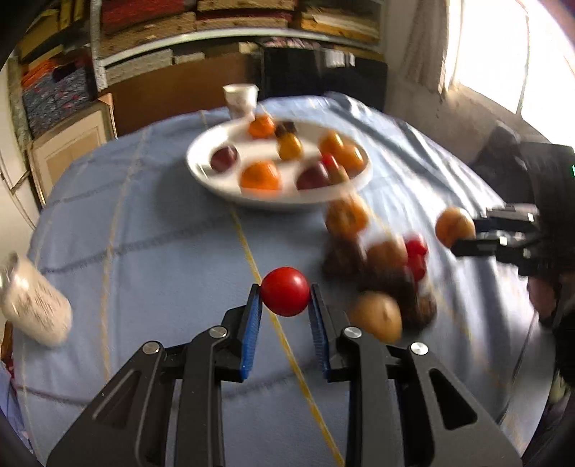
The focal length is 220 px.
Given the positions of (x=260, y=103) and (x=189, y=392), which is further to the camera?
(x=260, y=103)

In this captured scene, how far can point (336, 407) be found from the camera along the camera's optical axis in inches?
4.68

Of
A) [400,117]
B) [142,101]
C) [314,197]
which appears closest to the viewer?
[314,197]

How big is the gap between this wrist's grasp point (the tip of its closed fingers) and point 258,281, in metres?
0.063

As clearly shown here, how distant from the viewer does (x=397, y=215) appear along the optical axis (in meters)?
0.260

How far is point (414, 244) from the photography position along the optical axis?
196 millimetres

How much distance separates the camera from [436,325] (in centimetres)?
15.9

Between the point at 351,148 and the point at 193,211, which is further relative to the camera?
the point at 351,148

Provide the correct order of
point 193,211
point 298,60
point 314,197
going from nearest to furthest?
point 314,197 < point 193,211 < point 298,60

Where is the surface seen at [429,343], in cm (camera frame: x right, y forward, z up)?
(12.8, 14.8, -9.4)

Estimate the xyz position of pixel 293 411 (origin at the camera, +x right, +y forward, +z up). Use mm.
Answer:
(6, 118, -120)

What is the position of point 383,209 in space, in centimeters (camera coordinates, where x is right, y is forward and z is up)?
(12.8, 26.5, 3.6)

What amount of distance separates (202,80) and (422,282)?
51.79 inches

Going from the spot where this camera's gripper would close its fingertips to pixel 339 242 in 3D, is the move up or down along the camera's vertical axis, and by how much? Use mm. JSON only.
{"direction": "up", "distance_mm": 30}

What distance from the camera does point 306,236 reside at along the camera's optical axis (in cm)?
22.7

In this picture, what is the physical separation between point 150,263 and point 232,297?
0.316 feet

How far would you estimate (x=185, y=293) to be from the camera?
0.176 metres

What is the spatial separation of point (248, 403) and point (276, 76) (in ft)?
4.457

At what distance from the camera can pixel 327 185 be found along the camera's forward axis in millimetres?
243

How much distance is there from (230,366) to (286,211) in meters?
0.200

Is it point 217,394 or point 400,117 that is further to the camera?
point 400,117

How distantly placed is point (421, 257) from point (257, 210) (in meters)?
0.185

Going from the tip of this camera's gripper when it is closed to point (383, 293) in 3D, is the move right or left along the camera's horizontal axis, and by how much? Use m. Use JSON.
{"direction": "right", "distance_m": 0.077}

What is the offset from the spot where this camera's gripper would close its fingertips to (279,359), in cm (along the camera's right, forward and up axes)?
(-0.4, 1.4, -5.5)

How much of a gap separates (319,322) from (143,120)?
4.364ft

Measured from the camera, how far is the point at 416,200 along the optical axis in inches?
11.24

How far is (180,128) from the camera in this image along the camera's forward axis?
432 mm
